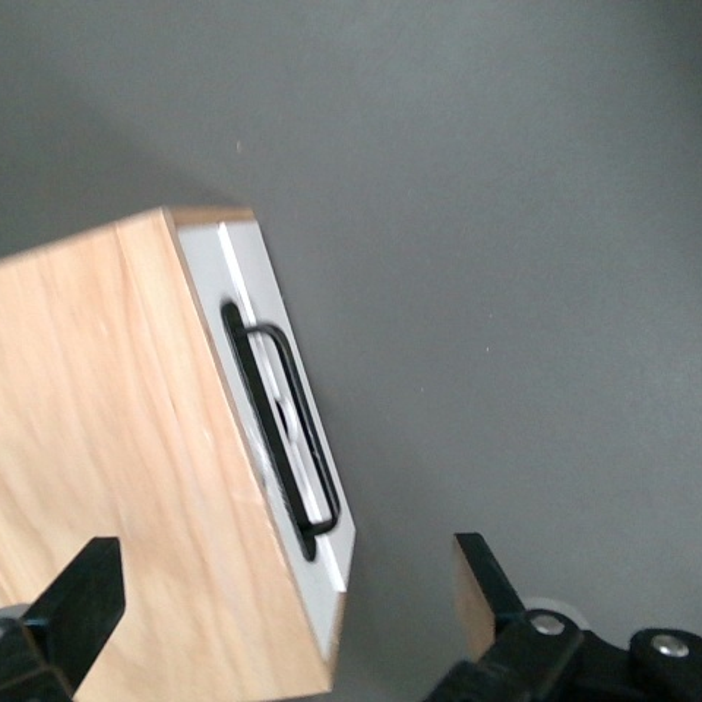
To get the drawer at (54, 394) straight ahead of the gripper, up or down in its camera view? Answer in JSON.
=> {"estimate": "up"}
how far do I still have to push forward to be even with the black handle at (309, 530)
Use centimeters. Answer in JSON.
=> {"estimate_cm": 25.5}
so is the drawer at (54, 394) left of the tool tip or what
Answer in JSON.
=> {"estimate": true}
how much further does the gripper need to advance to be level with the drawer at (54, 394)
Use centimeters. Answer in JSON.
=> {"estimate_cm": 20.3}
